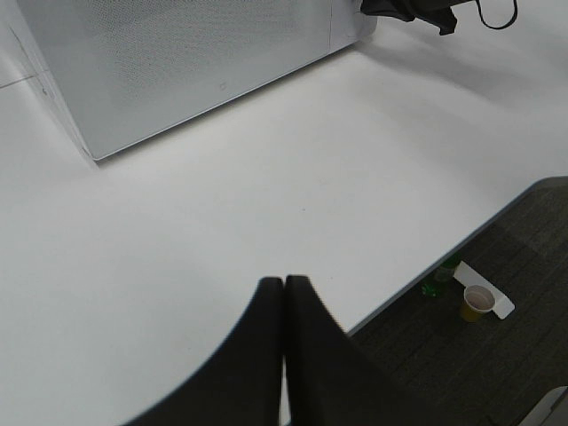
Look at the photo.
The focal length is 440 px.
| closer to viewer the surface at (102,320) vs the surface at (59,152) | surface at (102,320) |
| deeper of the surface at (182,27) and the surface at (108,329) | surface at (182,27) |
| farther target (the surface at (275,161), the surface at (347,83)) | surface at (347,83) |
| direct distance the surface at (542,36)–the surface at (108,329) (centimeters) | 72.3 |
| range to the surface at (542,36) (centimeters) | 68.1 |
